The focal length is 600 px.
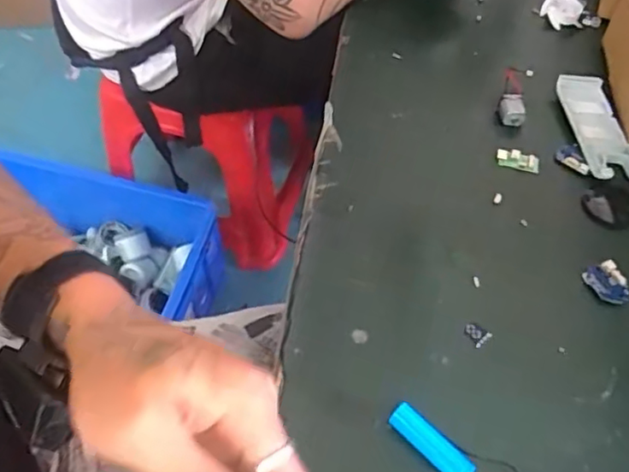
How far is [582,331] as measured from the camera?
0.381 meters

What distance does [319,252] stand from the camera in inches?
15.88

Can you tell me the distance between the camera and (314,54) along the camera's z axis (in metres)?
0.792

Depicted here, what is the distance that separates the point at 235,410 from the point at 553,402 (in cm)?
19.3

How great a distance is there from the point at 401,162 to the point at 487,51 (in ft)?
0.522

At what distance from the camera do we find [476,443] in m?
0.344

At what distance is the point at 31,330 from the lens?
1.063ft

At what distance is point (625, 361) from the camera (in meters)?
0.372

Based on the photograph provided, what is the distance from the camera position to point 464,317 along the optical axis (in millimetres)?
383

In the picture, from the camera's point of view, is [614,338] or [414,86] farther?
[414,86]

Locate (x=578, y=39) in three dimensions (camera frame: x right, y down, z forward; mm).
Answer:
(241, -179, 532)

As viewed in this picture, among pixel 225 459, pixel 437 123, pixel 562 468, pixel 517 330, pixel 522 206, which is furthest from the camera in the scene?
pixel 437 123

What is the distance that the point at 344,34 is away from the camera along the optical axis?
0.531 m

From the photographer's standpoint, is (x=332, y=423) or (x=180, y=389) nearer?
(x=180, y=389)

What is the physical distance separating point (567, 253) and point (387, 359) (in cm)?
15.1

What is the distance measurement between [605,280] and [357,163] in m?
0.188

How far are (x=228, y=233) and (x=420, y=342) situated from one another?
84.5 cm

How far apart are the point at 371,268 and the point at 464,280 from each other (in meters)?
0.062

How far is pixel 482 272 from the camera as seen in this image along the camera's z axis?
402 millimetres

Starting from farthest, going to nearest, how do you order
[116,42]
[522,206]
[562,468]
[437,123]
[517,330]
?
[116,42] > [437,123] > [522,206] > [517,330] > [562,468]

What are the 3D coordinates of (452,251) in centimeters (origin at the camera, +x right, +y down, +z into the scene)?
(9.4, 1.0, 40.6)

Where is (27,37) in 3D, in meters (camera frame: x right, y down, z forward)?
(-0.748, -0.520, 1.552)

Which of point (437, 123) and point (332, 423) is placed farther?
point (437, 123)
